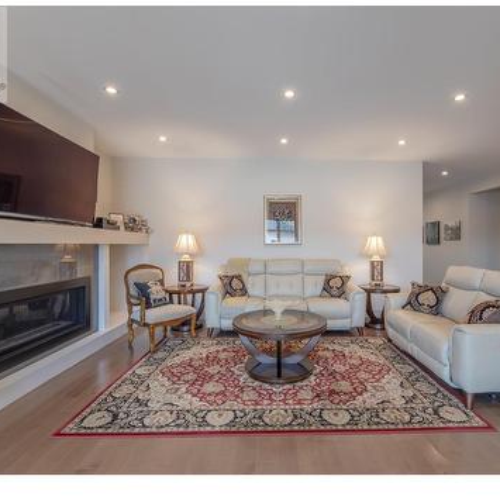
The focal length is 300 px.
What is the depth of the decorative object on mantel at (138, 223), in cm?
441.8
